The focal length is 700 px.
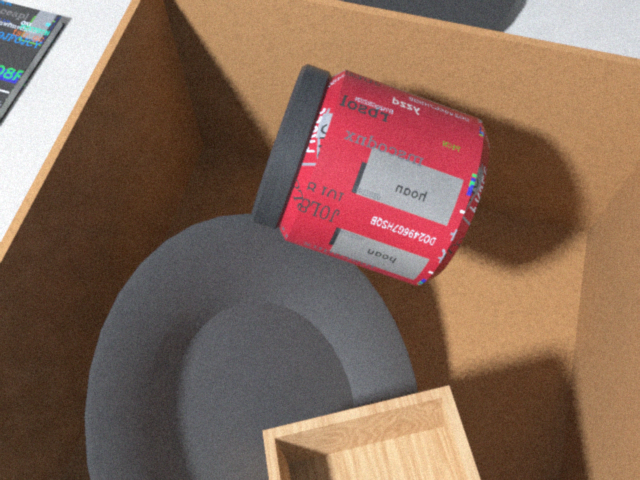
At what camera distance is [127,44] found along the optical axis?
0.372m

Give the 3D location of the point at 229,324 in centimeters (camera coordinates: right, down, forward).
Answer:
(-4.4, 4.1, 33.9)

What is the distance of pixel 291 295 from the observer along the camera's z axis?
0.368 metres

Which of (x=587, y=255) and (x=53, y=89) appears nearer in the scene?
(x=587, y=255)

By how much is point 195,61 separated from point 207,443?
24.6 centimetres

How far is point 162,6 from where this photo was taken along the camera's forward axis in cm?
40.4

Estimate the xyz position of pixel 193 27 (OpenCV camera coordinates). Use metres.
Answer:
(-0.076, -0.127, 0.417)

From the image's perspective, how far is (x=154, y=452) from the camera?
0.289 metres

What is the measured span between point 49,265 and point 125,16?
0.450ft

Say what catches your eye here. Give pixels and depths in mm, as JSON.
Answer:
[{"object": "jar", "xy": [373, 175], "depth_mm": 303}]

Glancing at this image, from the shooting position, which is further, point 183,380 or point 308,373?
point 308,373

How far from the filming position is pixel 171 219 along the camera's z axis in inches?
19.76

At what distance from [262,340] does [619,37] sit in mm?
426

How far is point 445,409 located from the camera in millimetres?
303

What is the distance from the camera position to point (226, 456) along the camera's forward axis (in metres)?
0.317

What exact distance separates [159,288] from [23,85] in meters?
0.341

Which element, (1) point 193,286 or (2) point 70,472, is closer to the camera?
(1) point 193,286

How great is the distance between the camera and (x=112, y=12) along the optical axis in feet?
1.974
